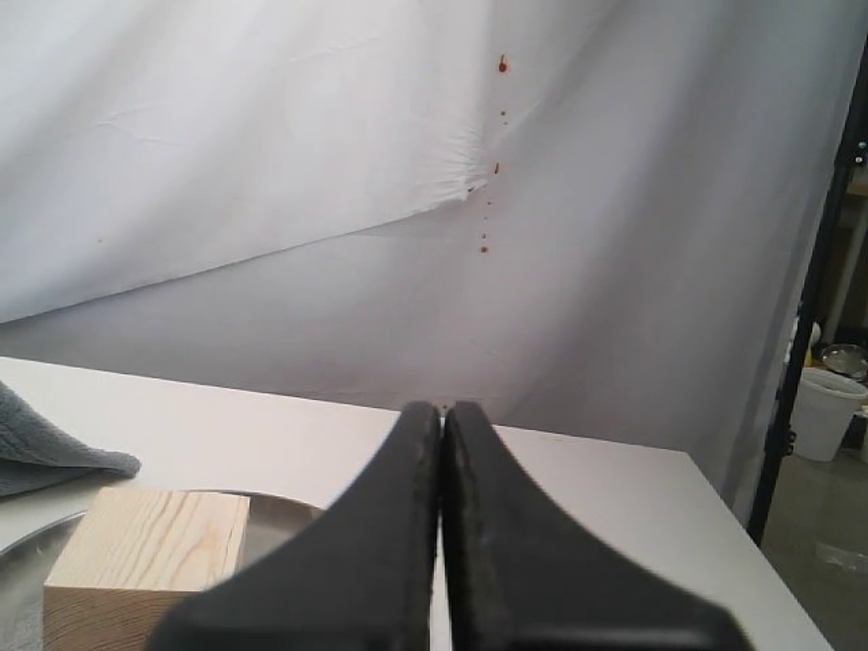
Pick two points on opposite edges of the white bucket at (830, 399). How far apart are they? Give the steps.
Physical size ~ 32.9 cm
Edges: (808, 457), (837, 376)
Size in pixels = sqrt((837 - 808)**2 + (457 - 376)**2) = 86 px
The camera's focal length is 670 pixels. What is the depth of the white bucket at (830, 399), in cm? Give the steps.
Distance = focal length * physical size / size in pixels = 670 * 32.9 / 86 = 256.3 cm
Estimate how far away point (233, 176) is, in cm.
91.3
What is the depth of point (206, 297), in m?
0.955
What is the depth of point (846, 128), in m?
0.902
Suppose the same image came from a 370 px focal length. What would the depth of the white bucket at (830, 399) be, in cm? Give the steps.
Distance = focal length * physical size / size in pixels = 370 * 32.9 / 86 = 141.5 cm
